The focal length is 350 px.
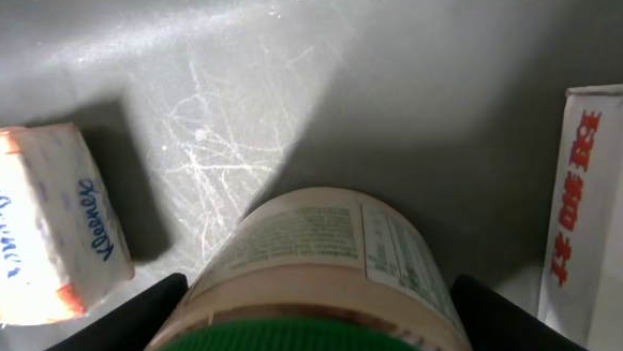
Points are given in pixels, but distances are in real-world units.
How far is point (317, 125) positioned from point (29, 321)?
0.098 meters

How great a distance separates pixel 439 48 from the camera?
0.095 m

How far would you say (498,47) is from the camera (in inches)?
3.67

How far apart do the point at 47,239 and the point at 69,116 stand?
0.043 metres

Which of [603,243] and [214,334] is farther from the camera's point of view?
[603,243]

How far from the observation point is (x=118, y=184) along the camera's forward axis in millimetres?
117

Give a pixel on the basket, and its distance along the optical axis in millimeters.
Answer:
[456, 73], 96 millimeters

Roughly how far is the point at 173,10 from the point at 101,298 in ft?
0.283

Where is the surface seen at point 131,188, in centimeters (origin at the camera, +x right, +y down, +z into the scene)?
(-6.0, 0.4, 11.7)

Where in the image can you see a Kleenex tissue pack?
(36,223)

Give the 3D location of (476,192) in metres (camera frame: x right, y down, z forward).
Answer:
(0.050, 0.005, 0.103)

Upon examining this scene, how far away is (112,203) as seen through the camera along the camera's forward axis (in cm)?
11.9

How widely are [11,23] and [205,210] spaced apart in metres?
0.076

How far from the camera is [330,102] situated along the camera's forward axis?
10.2 centimetres

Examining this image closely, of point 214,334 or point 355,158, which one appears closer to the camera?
point 214,334

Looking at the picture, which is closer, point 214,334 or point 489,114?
point 214,334

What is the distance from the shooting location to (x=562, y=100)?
94 mm

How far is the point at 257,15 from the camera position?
97 millimetres

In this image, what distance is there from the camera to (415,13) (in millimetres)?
93

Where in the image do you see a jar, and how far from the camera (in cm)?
(315, 244), 7.2 cm
